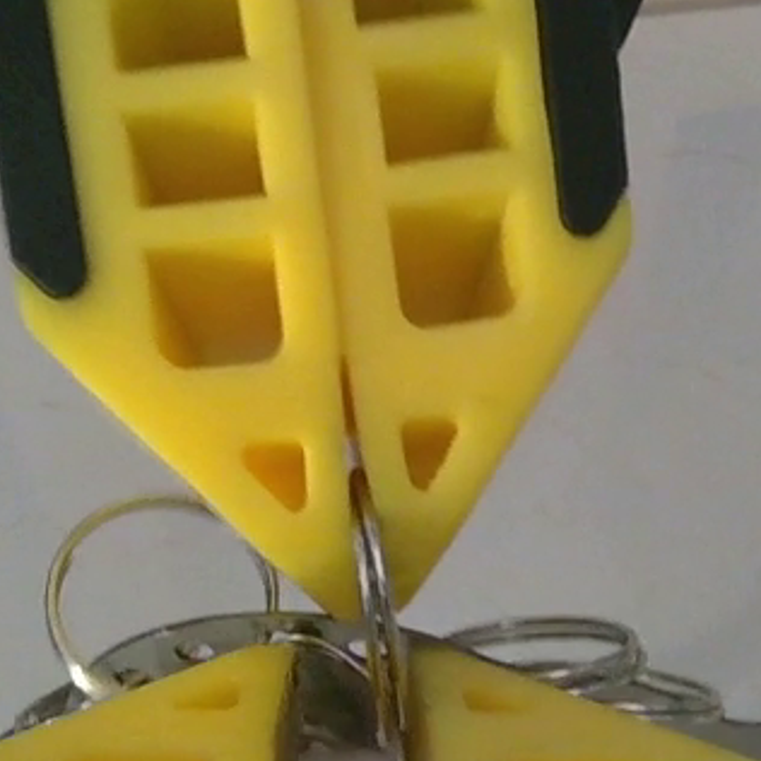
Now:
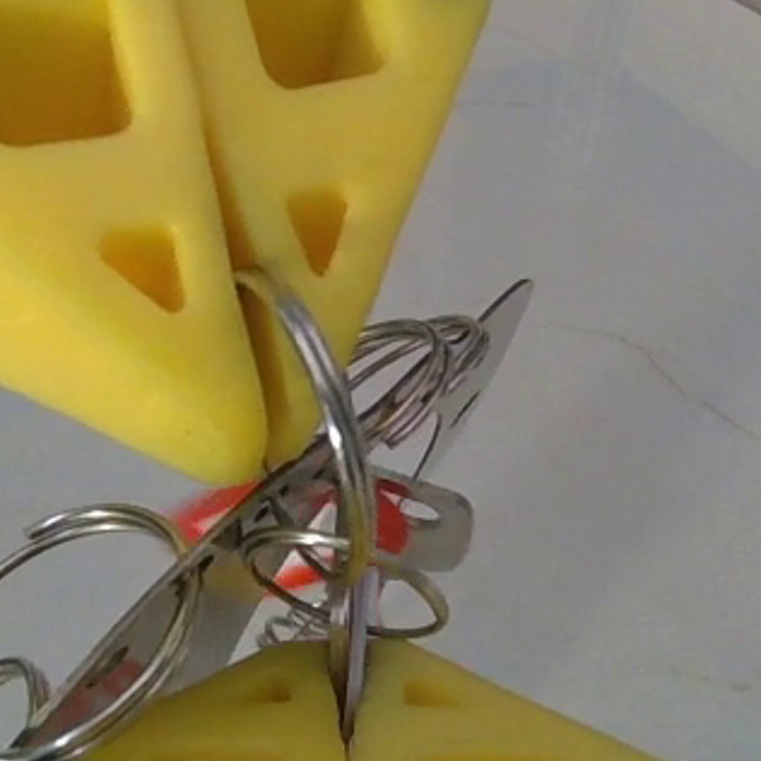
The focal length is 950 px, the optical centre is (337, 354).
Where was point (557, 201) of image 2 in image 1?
out of view
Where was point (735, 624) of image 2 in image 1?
out of view
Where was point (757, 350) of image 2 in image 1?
out of view
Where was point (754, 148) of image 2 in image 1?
out of view
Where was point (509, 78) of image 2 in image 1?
[726, 128]
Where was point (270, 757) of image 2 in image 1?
on the gripper
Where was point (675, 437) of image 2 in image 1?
out of view
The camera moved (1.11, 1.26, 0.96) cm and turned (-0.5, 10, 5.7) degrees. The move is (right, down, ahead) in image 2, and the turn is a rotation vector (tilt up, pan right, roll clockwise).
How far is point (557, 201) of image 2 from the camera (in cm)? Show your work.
Same point in image 1: out of view, so can't triangulate
Depth ≈ 47.6 cm
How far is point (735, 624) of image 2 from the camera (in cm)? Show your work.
Same point in image 1: out of view, so can't triangulate
Depth ≈ 29.4 cm
